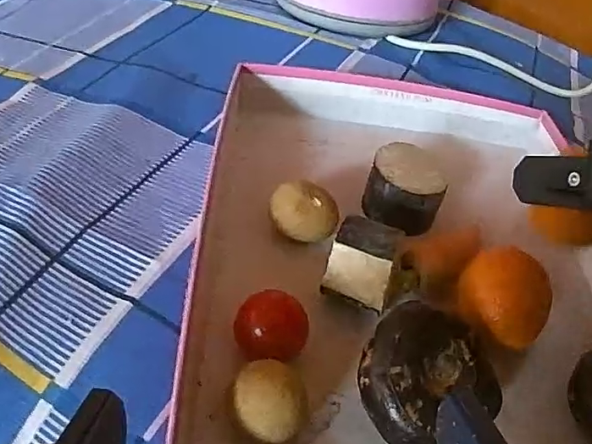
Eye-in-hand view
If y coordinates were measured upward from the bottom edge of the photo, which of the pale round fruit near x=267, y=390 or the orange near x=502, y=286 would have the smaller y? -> the pale round fruit
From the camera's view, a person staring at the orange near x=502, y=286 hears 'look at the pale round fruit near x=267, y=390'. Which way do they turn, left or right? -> left
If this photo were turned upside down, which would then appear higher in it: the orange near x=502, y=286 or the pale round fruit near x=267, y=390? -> the pale round fruit
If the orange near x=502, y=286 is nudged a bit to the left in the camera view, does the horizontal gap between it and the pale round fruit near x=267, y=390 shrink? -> yes
